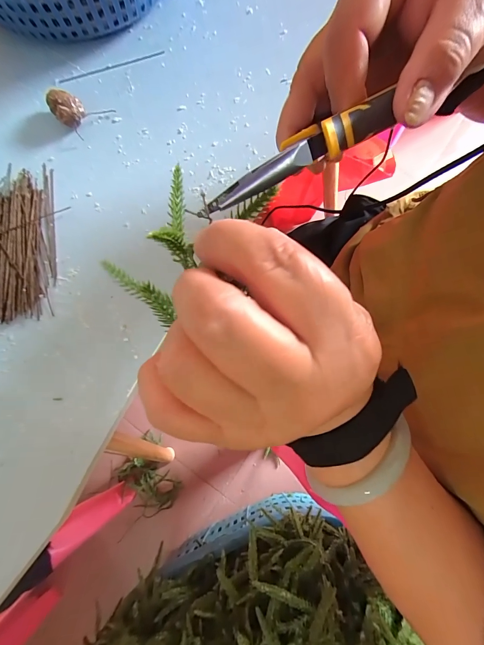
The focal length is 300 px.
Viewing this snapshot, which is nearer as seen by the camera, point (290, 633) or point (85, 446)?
point (85, 446)

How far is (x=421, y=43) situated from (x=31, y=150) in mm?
291

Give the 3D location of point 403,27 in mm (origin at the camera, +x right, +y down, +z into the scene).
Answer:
(76, -138, 140)

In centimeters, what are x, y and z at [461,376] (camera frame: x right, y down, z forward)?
(14.6, 3.6, 19.8)

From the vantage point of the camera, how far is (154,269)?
232 millimetres

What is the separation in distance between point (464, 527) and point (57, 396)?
0.273m

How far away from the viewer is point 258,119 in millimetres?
267

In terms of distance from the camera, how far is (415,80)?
128mm

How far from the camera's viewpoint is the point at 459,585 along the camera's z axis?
16.2 cm

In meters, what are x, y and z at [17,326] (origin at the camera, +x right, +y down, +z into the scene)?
(-0.165, 0.003, 0.221)

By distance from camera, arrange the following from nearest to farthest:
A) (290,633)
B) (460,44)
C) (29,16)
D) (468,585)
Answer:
(460,44)
(468,585)
(29,16)
(290,633)

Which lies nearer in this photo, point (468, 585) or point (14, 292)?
point (468, 585)

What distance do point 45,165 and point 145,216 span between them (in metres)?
0.099

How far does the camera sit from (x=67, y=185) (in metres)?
0.251

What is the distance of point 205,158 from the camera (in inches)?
10.18

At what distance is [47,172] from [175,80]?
5.62 inches

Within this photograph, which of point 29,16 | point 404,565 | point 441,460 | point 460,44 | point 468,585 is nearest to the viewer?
point 460,44

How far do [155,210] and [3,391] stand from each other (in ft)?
0.572

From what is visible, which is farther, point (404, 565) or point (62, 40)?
point (62, 40)

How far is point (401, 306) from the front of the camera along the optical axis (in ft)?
0.847

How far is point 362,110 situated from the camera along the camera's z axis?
138 millimetres

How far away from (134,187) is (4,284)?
0.125 metres

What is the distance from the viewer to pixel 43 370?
0.697 ft
